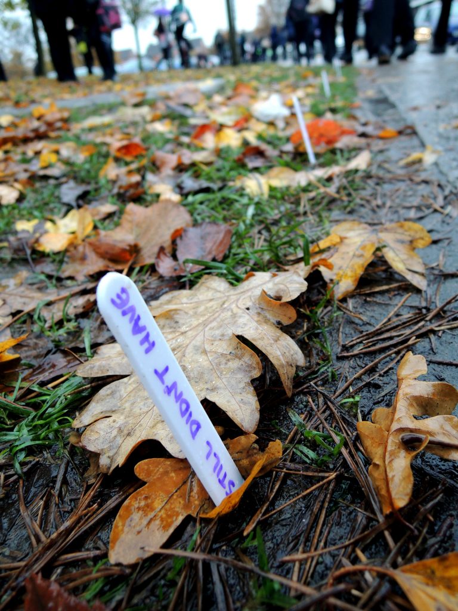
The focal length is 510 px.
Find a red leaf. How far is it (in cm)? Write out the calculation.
Location: (195, 248)
Opposite edges: (156, 269), (231, 228)
Span in the image = √((231 - 156)² + (269 - 228)²) = 85 px
Physical span ≈ 6.5 cm
Depth = focal length · physical span / span in the image = 510 · 6.5 / 85 = 39.0 cm
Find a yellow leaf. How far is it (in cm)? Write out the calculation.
Location: (177, 499)
Opposite edges: (110, 540), (277, 440)
Span in the image = √((277 - 110)² + (540 - 440)²) = 195 px
Physical span ≈ 8.2 cm
Depth = focal length · physical span / span in the image = 510 · 8.2 / 195 = 21.4 cm
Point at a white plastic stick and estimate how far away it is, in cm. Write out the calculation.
Location: (167, 383)
Opposite edges: (104, 275), (229, 493)
Span in the image = √((229 - 104)² + (493 - 275)²) = 251 px
Physical span ≈ 9.2 cm
Depth = focal length · physical span / span in the image = 510 · 9.2 / 251 = 18.7 cm
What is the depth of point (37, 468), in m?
0.247
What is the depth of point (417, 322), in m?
0.298
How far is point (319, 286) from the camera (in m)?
0.340
